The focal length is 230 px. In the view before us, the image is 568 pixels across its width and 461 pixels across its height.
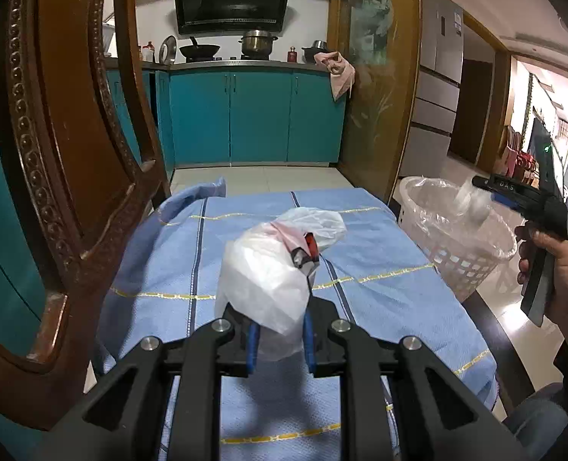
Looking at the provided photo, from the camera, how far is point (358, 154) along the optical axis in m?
1.50

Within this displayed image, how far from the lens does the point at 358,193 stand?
468mm

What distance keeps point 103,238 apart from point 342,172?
1.79 metres

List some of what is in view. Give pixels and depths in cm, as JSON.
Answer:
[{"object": "white plastic bag", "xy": [265, 279], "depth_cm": 8.8}, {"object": "blue cloth", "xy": [383, 252], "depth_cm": 31.9}]

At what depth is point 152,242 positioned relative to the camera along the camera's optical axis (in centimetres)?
30.6

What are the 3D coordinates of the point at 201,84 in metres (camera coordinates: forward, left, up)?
(1.277, 0.551, 0.974)

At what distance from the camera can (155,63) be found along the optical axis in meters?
0.87

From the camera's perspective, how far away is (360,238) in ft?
1.13

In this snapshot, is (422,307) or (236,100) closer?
(422,307)

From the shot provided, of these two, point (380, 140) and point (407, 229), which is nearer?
point (407, 229)

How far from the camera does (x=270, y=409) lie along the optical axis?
15.1 centimetres

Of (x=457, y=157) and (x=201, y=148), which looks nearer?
(x=201, y=148)

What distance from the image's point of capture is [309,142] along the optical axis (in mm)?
1672

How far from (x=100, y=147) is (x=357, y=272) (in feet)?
1.10

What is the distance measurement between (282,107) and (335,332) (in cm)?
166.7

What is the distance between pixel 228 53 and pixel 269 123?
2.563ft

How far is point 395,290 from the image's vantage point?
257mm

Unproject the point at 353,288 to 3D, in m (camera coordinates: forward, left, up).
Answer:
(0.261, -0.082, -0.068)
